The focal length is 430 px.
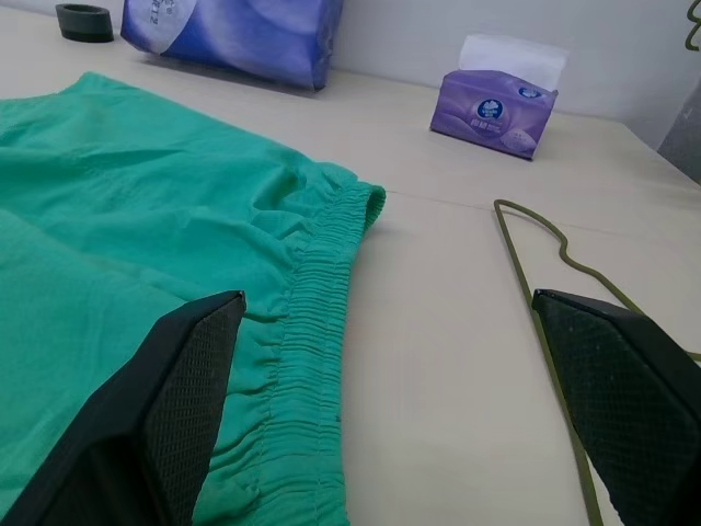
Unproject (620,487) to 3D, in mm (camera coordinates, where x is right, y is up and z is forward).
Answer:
(45, -37, 71)

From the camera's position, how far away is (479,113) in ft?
1.518

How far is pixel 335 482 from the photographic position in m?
0.131

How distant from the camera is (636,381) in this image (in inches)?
2.66

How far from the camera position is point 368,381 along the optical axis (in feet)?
0.573

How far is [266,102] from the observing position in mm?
471

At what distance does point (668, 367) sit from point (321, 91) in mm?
537

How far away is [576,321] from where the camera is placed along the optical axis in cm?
8.6

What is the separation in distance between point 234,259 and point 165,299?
4.7 centimetres

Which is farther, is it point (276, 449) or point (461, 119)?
point (461, 119)

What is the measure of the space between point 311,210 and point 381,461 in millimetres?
156

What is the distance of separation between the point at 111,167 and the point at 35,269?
0.118m

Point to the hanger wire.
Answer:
(556, 381)

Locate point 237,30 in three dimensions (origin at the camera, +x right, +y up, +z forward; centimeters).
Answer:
(-12.6, 26.5, 49.0)

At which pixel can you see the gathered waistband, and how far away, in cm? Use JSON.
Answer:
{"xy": [318, 318], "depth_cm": 18.5}

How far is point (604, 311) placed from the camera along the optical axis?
0.079m

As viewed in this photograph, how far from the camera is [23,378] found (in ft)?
0.485

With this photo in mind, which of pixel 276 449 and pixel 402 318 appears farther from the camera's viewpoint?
pixel 402 318

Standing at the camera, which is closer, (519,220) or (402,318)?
(402,318)
